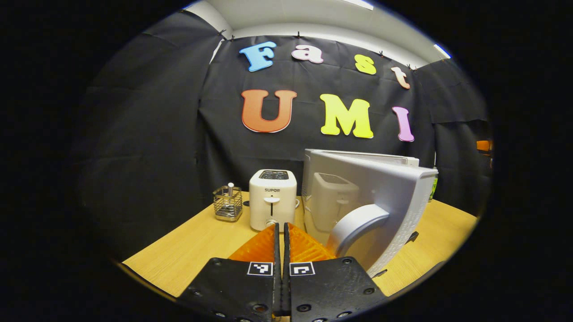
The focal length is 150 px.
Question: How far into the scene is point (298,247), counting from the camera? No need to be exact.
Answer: around 9 centimeters

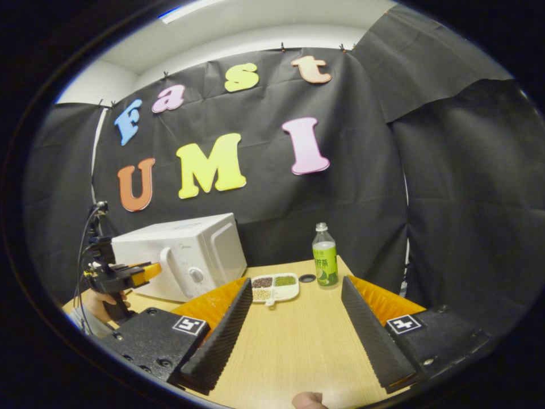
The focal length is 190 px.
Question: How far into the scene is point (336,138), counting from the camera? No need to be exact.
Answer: around 71 centimeters

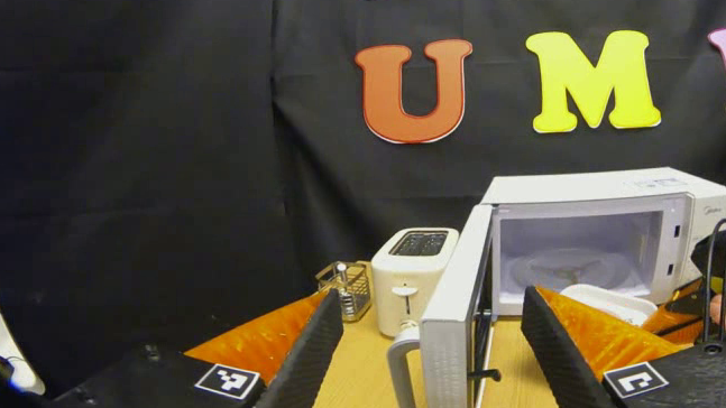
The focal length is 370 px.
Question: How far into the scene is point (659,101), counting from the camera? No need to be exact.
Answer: around 62 centimeters

